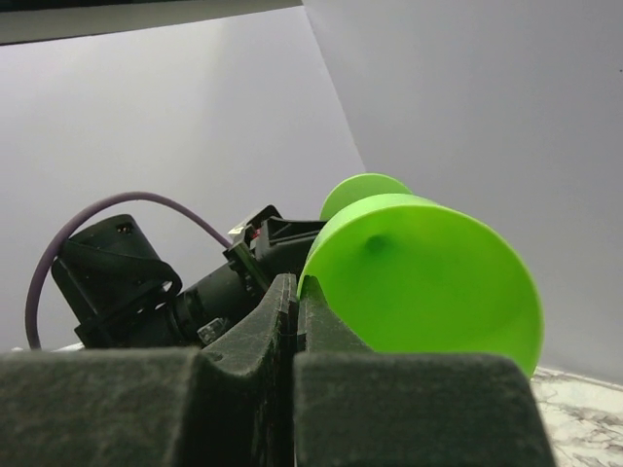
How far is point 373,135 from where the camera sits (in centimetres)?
92.2

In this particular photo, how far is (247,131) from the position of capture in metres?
0.849

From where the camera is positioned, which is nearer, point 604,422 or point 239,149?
point 604,422

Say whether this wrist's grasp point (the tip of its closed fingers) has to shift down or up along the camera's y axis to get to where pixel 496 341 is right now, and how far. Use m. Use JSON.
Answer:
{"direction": "down", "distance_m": 0.021}

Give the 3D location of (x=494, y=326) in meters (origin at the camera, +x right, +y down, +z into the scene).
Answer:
(0.069, 0.035, 0.146)

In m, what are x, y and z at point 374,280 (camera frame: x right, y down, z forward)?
(0.027, 0.020, 0.170)

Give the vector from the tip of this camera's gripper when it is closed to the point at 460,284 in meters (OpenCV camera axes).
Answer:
(0.065, 0.000, 0.006)

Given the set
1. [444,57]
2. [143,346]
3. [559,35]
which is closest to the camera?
[143,346]

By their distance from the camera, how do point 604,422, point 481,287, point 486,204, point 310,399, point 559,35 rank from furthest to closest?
point 486,204, point 604,422, point 559,35, point 481,287, point 310,399

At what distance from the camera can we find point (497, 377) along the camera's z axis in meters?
0.032

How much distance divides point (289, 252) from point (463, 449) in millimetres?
204

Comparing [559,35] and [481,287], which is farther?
[559,35]

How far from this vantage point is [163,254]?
742 mm

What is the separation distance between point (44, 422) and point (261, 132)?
876 millimetres

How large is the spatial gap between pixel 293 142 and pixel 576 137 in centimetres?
56.1

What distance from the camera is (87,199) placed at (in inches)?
27.24

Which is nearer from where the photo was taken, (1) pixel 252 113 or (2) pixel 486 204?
(2) pixel 486 204

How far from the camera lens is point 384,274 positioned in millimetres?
170

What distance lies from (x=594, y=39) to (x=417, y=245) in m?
0.523

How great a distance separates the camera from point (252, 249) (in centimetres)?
26.7

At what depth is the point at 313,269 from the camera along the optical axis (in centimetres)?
15.2

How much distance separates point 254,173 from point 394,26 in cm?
41.2

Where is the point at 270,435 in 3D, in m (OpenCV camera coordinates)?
(-0.008, 0.035, 0.066)

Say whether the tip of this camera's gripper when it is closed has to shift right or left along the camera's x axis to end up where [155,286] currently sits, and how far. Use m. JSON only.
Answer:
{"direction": "left", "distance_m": 0.107}

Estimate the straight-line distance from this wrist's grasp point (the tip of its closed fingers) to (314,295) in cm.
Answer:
3.2

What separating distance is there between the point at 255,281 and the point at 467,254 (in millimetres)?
134

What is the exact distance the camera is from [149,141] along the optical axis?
75.1cm
